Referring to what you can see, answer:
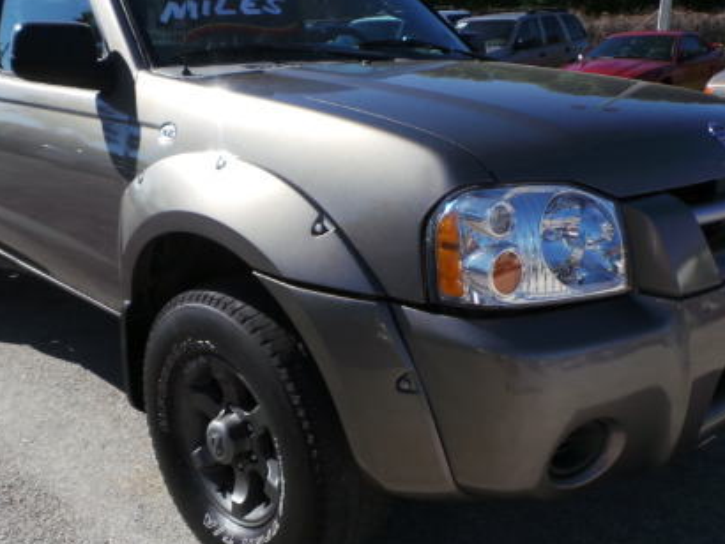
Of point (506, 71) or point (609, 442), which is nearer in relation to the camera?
point (609, 442)

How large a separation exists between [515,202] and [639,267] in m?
0.32

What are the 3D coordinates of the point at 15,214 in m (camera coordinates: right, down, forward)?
(-1.32, -0.22, 3.29)

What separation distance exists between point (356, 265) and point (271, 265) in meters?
0.23

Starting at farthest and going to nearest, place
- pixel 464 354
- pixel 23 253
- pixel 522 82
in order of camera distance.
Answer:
pixel 23 253 → pixel 522 82 → pixel 464 354

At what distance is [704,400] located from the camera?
2.02 m

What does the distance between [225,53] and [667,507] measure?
2.01 m

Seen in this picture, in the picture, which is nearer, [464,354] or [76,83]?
[464,354]

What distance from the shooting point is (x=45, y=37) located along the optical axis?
2475 millimetres

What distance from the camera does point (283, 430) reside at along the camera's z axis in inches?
80.6

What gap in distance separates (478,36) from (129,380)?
7.25 ft

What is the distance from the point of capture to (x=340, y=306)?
1.91 m

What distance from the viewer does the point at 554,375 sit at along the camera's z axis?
1.77m

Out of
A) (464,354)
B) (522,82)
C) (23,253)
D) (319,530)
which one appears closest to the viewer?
(464,354)

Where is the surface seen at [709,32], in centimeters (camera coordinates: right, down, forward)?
(970, -671, 2482)

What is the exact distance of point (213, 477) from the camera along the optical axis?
248 centimetres

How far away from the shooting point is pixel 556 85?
259 cm

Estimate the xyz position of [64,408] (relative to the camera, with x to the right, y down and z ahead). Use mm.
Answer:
(-1213, 557, 3548)

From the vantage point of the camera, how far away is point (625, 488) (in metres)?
2.90

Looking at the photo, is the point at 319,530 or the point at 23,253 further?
the point at 23,253

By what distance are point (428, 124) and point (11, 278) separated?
4.22 metres

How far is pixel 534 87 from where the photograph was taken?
2.53 meters

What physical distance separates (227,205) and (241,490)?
80cm
